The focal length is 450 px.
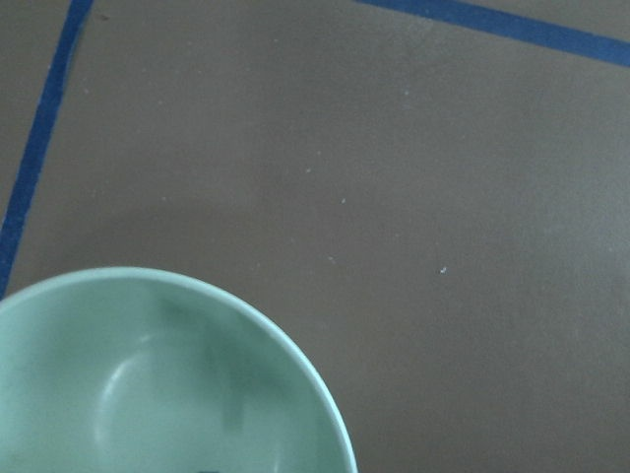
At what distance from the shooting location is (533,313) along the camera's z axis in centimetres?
17.9

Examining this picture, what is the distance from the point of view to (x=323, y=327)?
0.182 m

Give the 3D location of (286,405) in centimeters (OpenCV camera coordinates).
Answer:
(-1.2, 6.7, 17.9)

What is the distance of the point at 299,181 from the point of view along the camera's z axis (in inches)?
7.29

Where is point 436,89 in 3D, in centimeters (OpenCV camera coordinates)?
(4.9, -5.9, 18.5)

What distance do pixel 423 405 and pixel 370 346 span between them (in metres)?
0.031

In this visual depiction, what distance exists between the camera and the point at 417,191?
18.3cm

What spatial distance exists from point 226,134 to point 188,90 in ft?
0.082

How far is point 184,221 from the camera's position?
0.611 ft

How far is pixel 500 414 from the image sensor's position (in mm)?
178

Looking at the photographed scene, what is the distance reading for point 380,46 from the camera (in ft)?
0.613

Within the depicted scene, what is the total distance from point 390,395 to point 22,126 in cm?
18.9

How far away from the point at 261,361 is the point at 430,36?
14.8cm

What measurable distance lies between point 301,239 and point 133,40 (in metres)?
0.110

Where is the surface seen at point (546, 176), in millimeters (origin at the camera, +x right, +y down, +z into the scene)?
(92, -23, 182)

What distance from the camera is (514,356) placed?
0.179 metres

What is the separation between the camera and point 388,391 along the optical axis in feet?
0.590

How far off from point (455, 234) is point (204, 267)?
102 millimetres
